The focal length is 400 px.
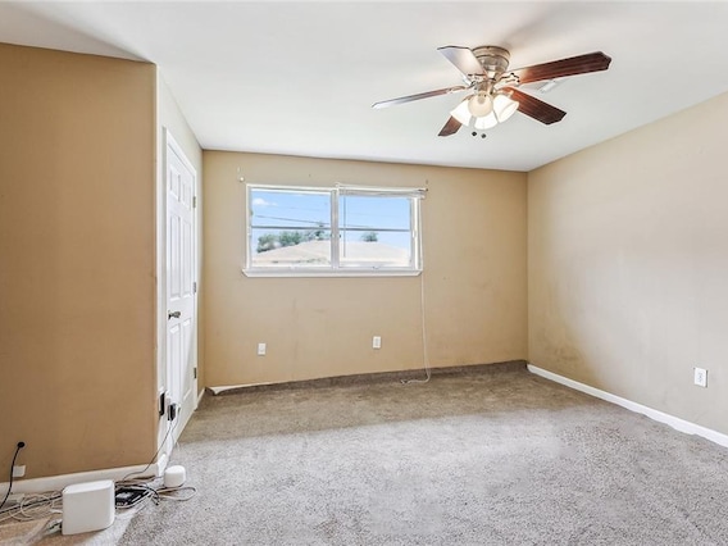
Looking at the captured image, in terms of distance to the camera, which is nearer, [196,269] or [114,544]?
[114,544]

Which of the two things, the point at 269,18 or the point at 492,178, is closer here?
the point at 269,18

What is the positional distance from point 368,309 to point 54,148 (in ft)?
8.91

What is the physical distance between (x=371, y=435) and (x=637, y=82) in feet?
9.05

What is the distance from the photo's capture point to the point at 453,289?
426cm

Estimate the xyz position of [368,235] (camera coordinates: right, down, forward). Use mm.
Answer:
(51, -385, 4092)

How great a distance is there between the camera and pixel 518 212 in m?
4.43

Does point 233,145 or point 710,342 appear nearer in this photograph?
point 710,342

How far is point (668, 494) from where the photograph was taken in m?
1.91

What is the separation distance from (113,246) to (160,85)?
963mm

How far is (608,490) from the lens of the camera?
6.43 ft

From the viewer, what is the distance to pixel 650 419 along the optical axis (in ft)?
9.40

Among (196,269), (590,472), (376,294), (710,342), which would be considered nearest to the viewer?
(590,472)

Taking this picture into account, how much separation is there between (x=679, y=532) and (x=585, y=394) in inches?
78.3

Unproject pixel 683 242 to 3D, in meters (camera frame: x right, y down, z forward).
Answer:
(2.23, -0.21, 2.70)

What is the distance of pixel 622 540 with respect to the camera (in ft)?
5.23

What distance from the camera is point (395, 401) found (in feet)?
11.2

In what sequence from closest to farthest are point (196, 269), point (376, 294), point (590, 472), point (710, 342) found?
point (590, 472), point (710, 342), point (196, 269), point (376, 294)

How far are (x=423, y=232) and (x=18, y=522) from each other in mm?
3528

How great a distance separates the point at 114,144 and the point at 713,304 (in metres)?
3.71

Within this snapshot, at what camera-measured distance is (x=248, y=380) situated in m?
3.74

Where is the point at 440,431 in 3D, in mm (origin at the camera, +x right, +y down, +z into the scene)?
(532, 1100, 2755)

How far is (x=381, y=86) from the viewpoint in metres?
2.43
